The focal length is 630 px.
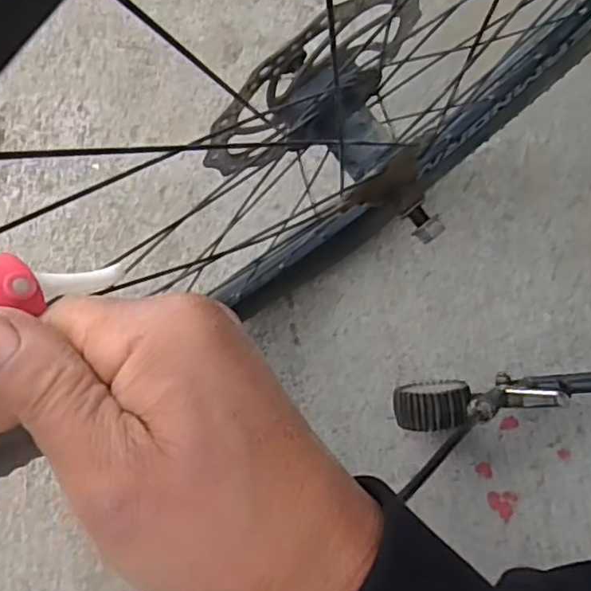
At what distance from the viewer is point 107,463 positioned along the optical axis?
168mm

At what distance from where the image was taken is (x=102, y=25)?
2.197 ft

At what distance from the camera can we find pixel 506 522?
65.1 centimetres

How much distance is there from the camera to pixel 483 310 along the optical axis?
0.66m

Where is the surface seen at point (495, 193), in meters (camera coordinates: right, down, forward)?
(0.213, -0.109, 0.664)

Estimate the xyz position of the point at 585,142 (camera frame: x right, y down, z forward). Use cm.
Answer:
(31.5, -16.7, 67.3)

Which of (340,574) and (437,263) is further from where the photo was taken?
(437,263)

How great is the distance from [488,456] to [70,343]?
21.75 inches

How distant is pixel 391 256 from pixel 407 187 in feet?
1.05

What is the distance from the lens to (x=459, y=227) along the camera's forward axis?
2.205 feet

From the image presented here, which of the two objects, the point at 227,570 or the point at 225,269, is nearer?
the point at 227,570

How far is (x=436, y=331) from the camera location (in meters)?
0.66

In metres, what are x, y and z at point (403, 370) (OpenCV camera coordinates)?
(0.111, 0.076, 0.655)

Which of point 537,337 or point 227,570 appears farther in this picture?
point 537,337

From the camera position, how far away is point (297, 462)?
184 millimetres

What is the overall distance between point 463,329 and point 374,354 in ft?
0.32

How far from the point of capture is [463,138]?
0.59 meters

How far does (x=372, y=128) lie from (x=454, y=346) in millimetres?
370

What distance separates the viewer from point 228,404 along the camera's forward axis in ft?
0.58

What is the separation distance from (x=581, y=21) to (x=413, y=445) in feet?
1.37
